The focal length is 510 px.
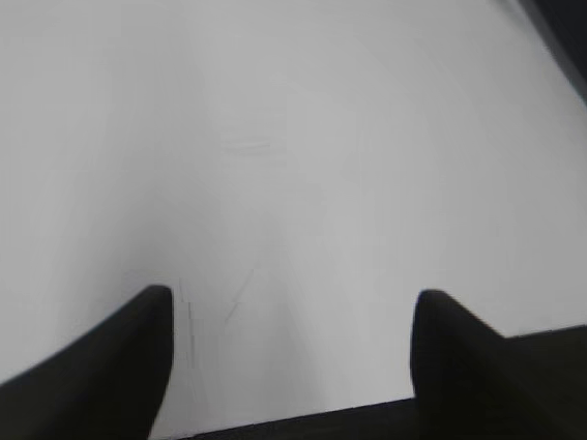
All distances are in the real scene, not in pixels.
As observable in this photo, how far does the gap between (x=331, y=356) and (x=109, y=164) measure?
0.200m

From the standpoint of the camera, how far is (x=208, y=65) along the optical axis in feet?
1.264

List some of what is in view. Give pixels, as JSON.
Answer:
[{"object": "lunch bag", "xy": [577, 32]}]

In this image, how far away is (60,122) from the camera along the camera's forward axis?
1.210 ft

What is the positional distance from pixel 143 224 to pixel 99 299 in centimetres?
5.5

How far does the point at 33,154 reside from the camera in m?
0.360

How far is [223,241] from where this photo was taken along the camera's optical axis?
0.335 metres

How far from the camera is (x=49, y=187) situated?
35.1 cm

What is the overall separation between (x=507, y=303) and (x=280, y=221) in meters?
0.150

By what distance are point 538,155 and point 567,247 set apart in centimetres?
6.6

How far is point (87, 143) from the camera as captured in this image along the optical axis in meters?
0.363

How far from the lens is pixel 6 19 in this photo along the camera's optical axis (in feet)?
1.329

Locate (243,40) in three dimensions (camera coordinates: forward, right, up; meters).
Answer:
(0.392, -0.039, 0.139)

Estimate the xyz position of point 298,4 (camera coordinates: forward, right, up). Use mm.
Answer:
(404, 4, 173)

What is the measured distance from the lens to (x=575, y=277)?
32.2 centimetres
